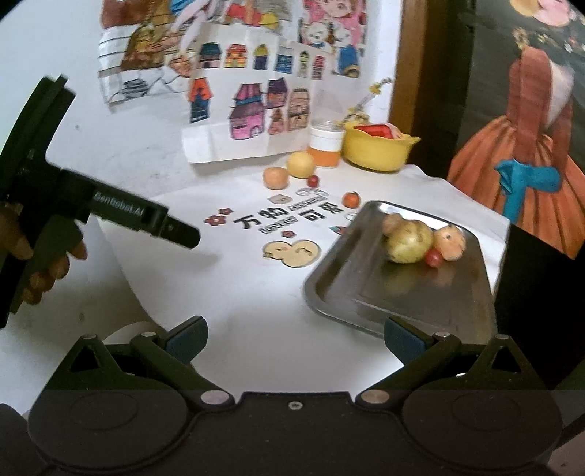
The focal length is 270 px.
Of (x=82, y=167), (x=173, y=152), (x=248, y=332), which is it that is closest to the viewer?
(x=248, y=332)

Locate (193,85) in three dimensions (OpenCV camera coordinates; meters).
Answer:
(-0.172, -0.281, 0.373)

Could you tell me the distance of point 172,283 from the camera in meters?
0.268

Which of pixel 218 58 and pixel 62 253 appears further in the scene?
pixel 218 58

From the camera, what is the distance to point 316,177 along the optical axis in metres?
0.513

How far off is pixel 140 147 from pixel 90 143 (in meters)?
0.087

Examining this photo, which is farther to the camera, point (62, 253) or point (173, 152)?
point (173, 152)

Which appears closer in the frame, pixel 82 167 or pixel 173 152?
pixel 82 167

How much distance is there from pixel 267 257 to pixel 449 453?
0.295 meters

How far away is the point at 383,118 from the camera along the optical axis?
29.04 inches

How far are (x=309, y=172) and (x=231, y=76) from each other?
0.246 meters

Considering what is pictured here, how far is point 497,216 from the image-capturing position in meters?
0.534

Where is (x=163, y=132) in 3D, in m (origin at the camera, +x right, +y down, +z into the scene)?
(-0.218, -0.199, 0.385)

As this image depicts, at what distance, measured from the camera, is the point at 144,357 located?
0.069m

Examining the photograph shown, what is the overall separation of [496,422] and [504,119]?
3.249ft

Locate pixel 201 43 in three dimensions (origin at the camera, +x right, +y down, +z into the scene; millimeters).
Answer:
(-156, -346, 336)

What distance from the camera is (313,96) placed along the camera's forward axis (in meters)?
0.571

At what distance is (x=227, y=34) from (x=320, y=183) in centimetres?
34.9

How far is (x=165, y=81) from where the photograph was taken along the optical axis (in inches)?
13.27

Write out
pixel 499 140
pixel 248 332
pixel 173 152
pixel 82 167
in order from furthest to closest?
pixel 499 140 > pixel 173 152 > pixel 82 167 > pixel 248 332

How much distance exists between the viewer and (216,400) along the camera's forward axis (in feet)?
0.174

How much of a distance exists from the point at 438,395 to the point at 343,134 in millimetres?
625

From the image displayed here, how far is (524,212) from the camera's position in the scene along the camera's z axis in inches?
27.18
